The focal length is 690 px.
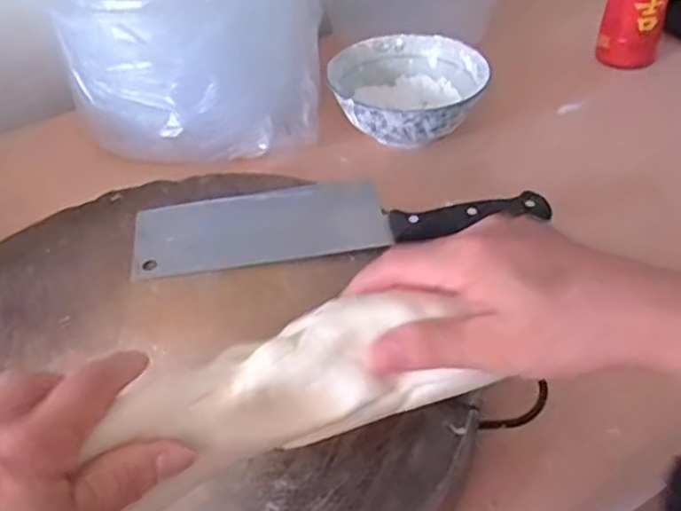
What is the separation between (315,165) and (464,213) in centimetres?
18.7

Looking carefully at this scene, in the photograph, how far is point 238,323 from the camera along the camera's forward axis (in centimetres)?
44.0

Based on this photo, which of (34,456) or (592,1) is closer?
(34,456)

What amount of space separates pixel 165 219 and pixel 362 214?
0.479ft

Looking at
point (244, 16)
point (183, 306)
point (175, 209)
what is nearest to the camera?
point (183, 306)

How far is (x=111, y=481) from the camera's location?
0.248 m

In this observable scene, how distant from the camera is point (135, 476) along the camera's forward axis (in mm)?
254

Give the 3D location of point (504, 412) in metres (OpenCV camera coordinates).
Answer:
(0.093, 0.090, 0.393)

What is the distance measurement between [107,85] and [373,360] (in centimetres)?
42.8

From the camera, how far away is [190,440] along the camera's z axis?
275mm

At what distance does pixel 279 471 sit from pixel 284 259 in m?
0.163

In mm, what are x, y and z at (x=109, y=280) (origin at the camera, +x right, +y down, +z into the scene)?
(-158, 17, 470)

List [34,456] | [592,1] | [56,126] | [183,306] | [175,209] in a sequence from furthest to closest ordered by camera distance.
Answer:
1. [592,1]
2. [56,126]
3. [175,209]
4. [183,306]
5. [34,456]

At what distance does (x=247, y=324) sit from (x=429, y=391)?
0.171 m

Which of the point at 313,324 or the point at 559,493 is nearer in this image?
the point at 313,324

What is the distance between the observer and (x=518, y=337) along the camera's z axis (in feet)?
0.909

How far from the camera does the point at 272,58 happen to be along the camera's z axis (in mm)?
620

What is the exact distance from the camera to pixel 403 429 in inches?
14.67

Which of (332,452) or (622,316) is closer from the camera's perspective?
(622,316)

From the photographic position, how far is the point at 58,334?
1.429 ft

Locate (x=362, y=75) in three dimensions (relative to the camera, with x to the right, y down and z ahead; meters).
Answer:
(0.021, -0.176, 0.674)

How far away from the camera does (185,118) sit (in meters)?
0.593

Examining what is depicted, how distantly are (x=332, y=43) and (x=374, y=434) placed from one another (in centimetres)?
57.7
